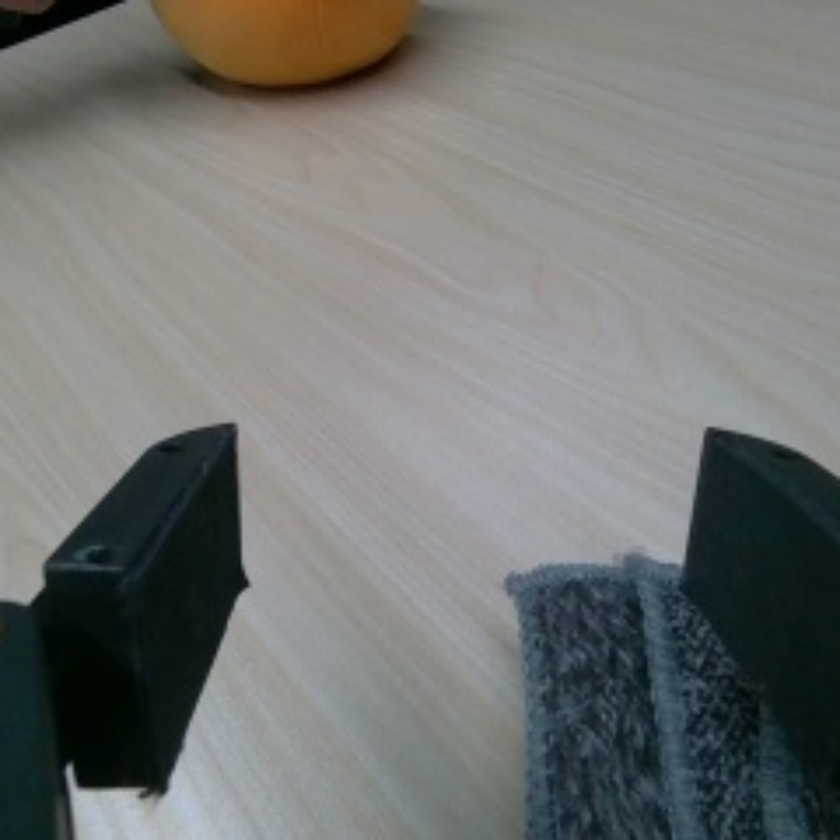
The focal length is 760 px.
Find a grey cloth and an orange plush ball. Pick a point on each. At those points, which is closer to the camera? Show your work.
Grey cloth: at (656, 750), depth ≈ 13.2 cm
Orange plush ball: at (264, 43), depth ≈ 36.8 cm
Comparison: 13.2 < 36.8
Closer: grey cloth
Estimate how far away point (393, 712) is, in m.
0.159
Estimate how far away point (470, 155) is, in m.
0.319
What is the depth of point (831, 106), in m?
0.301
